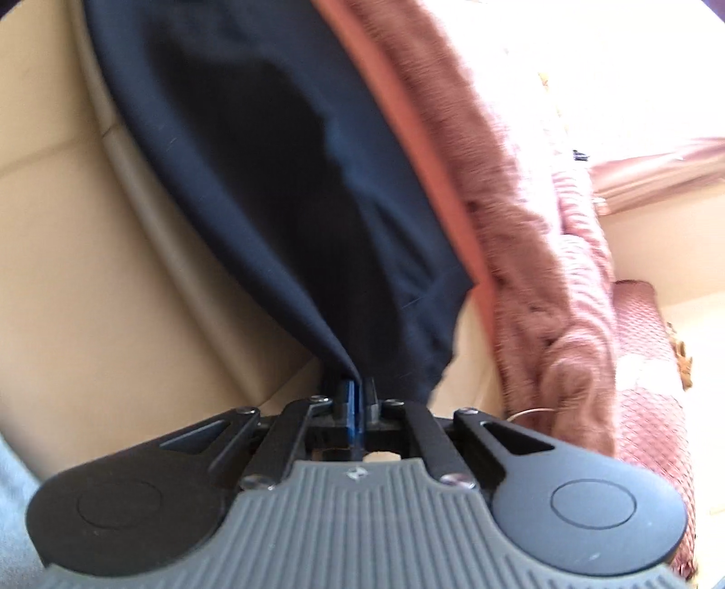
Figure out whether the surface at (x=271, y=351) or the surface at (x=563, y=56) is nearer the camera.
The surface at (x=271, y=351)
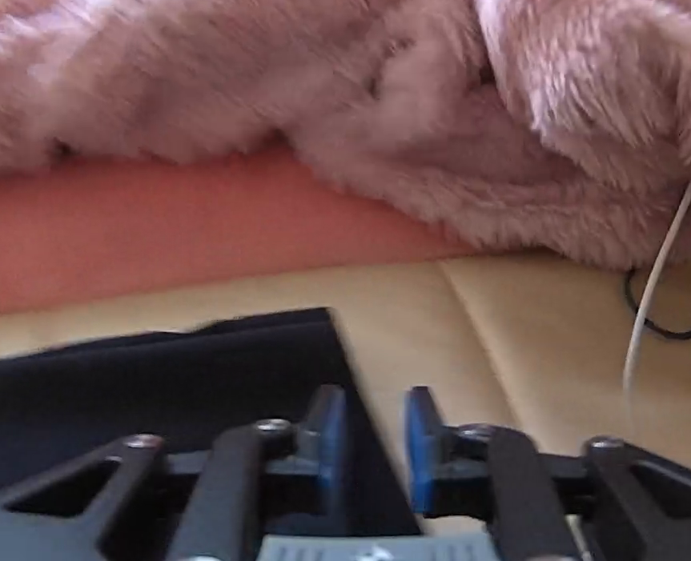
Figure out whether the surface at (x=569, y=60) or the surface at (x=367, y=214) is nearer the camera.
The surface at (x=569, y=60)
